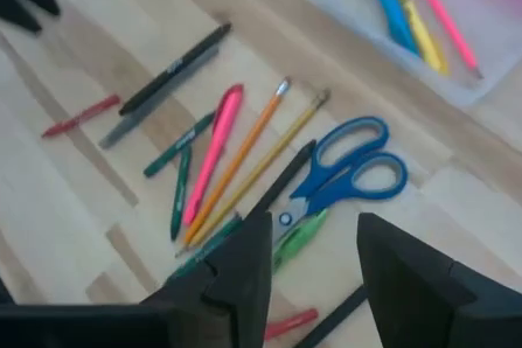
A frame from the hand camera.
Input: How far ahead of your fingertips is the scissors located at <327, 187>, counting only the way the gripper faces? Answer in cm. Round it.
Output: About 19 cm, forward only.
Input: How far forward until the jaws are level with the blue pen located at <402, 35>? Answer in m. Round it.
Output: That'd be 0.26 m.
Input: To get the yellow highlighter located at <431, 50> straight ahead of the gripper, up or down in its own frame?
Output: In the end effector's frame, pointing straight at the yellow highlighter located at <431, 50> requires the gripper to move up.
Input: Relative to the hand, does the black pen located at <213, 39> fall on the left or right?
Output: The black pen located at <213, 39>? left.
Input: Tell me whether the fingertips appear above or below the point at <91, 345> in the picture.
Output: The fingertips appear above the point at <91, 345> in the picture.
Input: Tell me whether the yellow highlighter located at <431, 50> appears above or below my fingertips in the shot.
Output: The yellow highlighter located at <431, 50> appears above the fingertips in the shot.
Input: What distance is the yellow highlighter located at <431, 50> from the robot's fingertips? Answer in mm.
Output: 280 mm, roughly.
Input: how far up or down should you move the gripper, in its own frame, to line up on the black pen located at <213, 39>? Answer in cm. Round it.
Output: The up/down move of the end effector in its own frame that lines it up with the black pen located at <213, 39> is 4 cm up.
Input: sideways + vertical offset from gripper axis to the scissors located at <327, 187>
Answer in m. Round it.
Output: To line the gripper up with the scissors located at <327, 187> in its own frame, it should move 0.03 m to the right and 0.07 m down.
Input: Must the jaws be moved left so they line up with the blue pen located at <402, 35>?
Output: No.
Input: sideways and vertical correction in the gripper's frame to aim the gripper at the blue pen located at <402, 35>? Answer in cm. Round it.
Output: The in-plane displacement from the gripper axis to the blue pen located at <402, 35> amounts to 10 cm to the right and 4 cm up.
